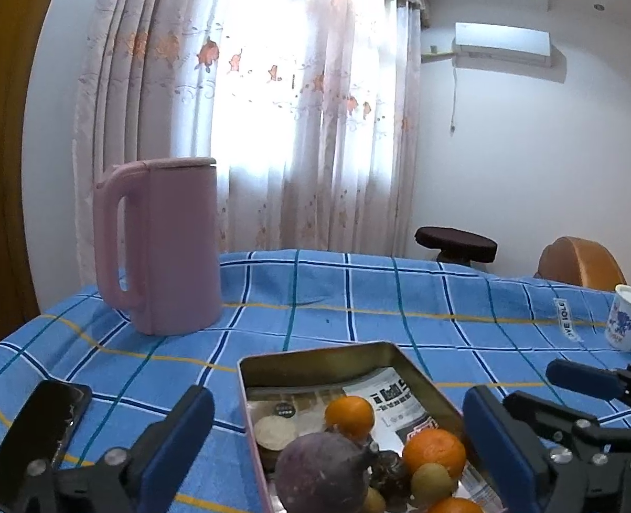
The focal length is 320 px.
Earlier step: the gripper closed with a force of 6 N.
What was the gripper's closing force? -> The gripper closed with a force of 6 N.
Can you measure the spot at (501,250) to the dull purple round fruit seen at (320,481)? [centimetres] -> 266.2 centimetres.
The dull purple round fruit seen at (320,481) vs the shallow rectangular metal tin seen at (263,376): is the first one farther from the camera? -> No.
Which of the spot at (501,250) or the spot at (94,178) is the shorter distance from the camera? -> The spot at (94,178).
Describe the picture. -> A robot's grippers reach over a table with a blue checked cloth, holding a pink pitcher, a dark phone-like object and a tin of round fruits, with a bright curtained window behind.
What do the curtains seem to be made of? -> Thin, sheer fabric
